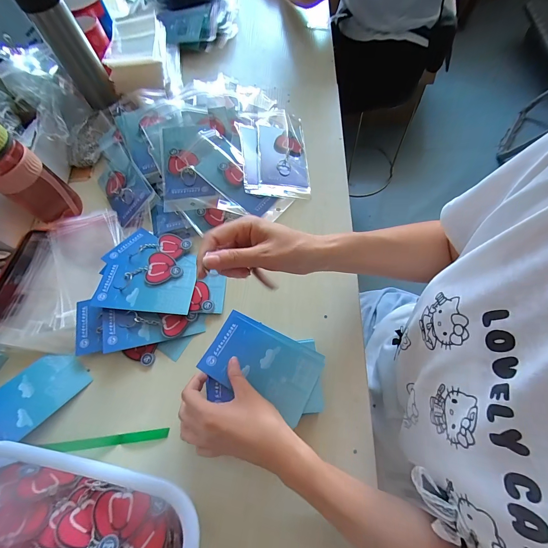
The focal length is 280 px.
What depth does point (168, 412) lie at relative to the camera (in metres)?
0.366

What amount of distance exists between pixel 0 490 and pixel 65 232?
358 millimetres

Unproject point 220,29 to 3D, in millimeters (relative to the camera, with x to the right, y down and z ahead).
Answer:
(-138, -630, 733)

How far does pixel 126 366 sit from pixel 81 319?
9.9cm

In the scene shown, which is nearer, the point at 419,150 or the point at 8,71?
the point at 8,71

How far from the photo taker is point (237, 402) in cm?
29.5

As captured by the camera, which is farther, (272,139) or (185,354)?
(272,139)

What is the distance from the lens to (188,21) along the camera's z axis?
2.384 feet

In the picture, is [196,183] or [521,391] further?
[196,183]

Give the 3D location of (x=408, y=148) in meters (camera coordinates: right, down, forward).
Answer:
(0.673, -0.625, 1.422)

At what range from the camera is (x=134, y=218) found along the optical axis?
19.54 inches

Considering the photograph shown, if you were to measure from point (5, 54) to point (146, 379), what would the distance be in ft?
2.081

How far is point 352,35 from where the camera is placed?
987 mm

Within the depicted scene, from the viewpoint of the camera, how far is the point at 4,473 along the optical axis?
0.966 feet

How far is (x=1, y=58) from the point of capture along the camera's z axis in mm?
511

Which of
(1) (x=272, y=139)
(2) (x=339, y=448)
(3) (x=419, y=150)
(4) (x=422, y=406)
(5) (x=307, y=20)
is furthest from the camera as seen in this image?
(3) (x=419, y=150)

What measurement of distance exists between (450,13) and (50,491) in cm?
141.9

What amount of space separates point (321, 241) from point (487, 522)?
0.830 feet

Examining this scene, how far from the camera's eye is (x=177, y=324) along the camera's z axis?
40.1cm

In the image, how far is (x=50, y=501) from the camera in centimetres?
28.1

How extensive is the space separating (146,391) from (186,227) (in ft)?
0.820

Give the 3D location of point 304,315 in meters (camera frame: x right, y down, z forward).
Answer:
(0.043, 0.058, 0.394)

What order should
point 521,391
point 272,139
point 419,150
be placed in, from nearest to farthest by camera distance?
point 521,391 → point 272,139 → point 419,150
